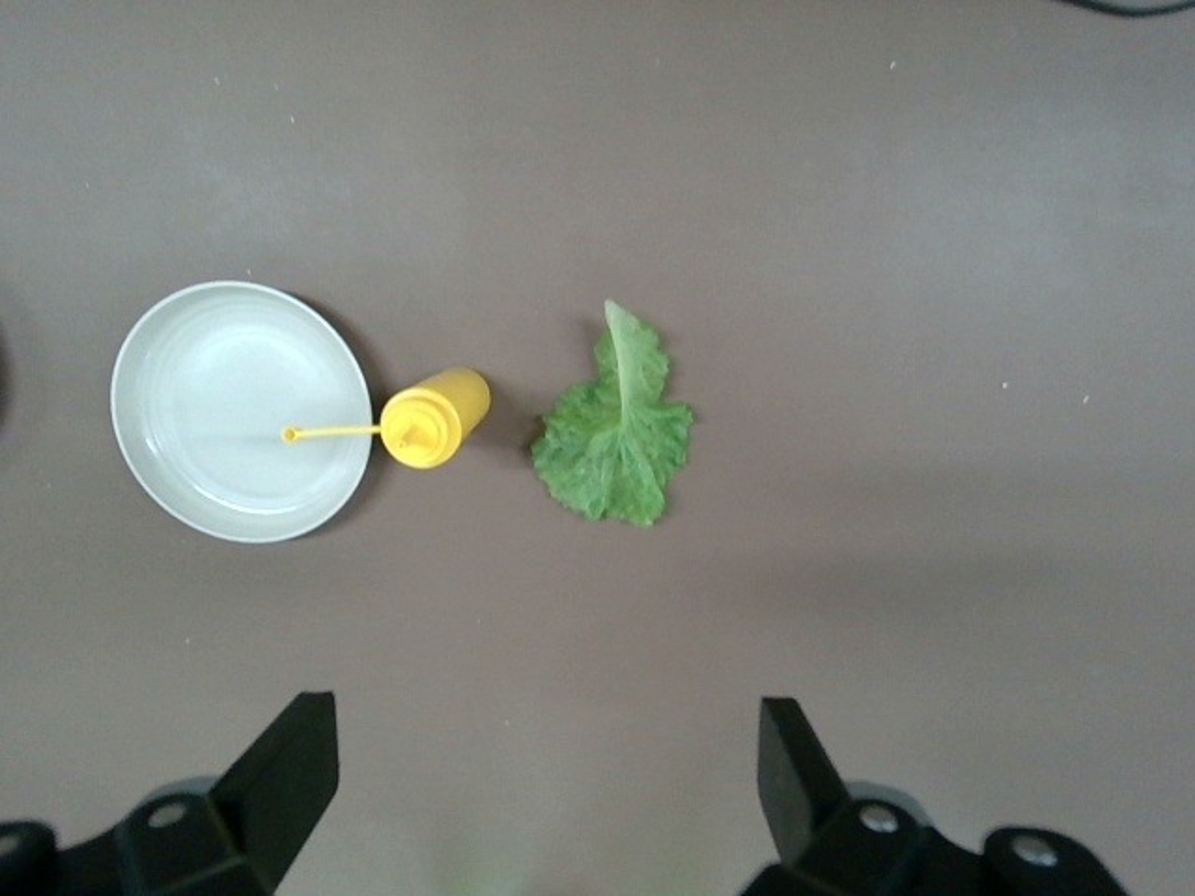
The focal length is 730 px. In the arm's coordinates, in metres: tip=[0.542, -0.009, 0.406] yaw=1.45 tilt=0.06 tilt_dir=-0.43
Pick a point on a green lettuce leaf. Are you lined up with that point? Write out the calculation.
Green lettuce leaf: pixel (611, 447)
Going straight down, the gripper lands at: (592, 439)
Error right in the image: about 0.014 m
Error up in the image: about -0.005 m
Image right, in the arm's axes = (cos(yaw), sin(yaw)) = (cos(1.45), sin(1.45)) = (0.121, 0.993)
Image up, in the arm's axes = (-sin(yaw), cos(yaw)) = (-0.993, 0.121)
Move = error right * image right + error up * image up = 0.014 * (0.121, 0.993) + (-0.005) * (-0.993, 0.121) = (0.007, 0.013) m
Goal = tip + move = (0.542, -0.009) + (0.007, 0.013) = (0.549, 0.004) m
Length of the move = sqrt(0.007^2 + 0.013^2) = 0.015 m
Lined up (within 0.02 m)? 0.015 < 0.02, so yes
